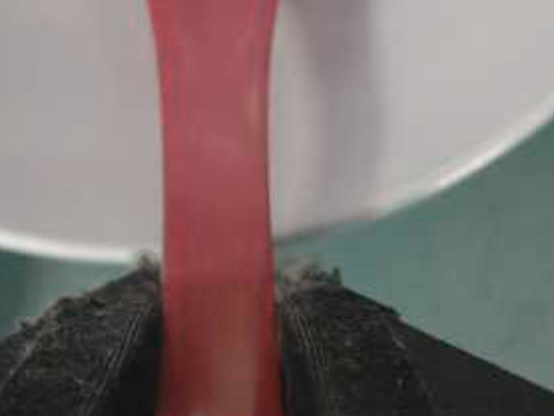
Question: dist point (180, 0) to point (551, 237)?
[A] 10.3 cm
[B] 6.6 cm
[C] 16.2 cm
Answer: [A] 10.3 cm

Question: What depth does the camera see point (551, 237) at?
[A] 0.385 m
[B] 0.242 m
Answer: [B] 0.242 m

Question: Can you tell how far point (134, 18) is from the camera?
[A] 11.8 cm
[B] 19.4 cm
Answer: [B] 19.4 cm

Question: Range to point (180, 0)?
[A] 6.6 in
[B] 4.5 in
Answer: [A] 6.6 in

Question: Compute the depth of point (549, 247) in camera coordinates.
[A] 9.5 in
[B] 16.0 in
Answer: [A] 9.5 in

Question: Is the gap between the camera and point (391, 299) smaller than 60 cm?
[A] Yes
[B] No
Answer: [A] Yes

